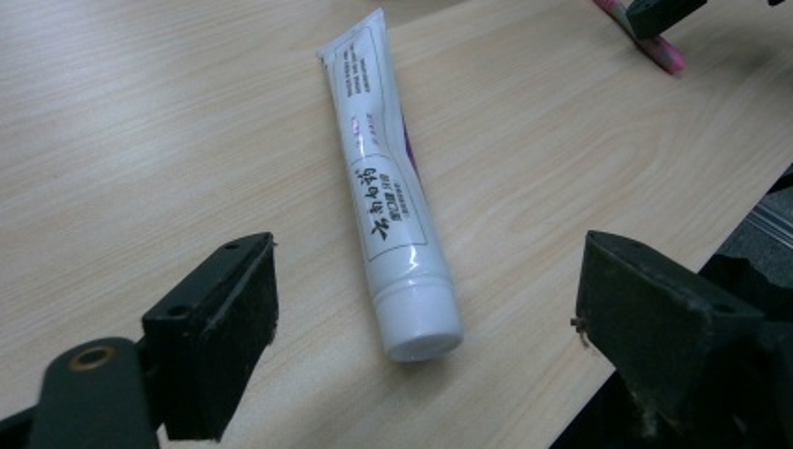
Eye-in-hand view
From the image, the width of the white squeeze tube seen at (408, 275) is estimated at 2.7 centimeters.
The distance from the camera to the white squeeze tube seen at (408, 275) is 13.5 centimeters.
